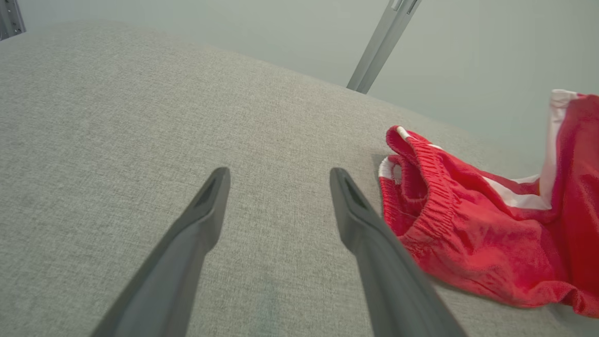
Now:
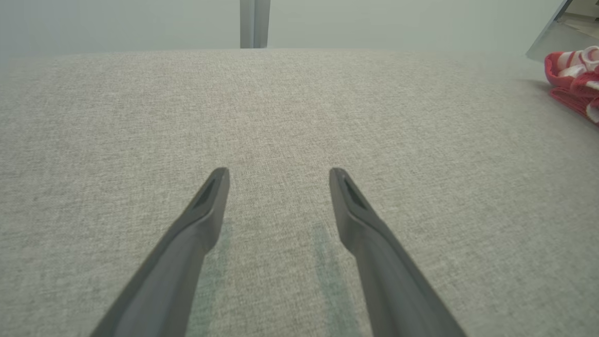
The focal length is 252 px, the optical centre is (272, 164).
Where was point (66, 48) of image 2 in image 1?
[225, 44]
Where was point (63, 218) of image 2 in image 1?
[292, 155]
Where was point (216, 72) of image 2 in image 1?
[357, 107]
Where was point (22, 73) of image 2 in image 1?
[245, 64]
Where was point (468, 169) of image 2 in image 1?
hidden
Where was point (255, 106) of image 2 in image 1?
[383, 138]
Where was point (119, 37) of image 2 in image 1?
[265, 50]
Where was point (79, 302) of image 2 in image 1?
[306, 193]
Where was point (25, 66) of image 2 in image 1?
[245, 60]
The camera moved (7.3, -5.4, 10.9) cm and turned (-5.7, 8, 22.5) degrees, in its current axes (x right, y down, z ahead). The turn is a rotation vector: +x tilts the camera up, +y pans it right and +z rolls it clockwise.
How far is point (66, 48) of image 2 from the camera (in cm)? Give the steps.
In image 1: (225, 44)
Lens distortion: too large to triangulate
Depth ≈ 44.8 cm
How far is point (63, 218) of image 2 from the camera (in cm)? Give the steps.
In image 1: (292, 155)
Lens distortion: too large to triangulate
Depth ≈ 11.0 cm
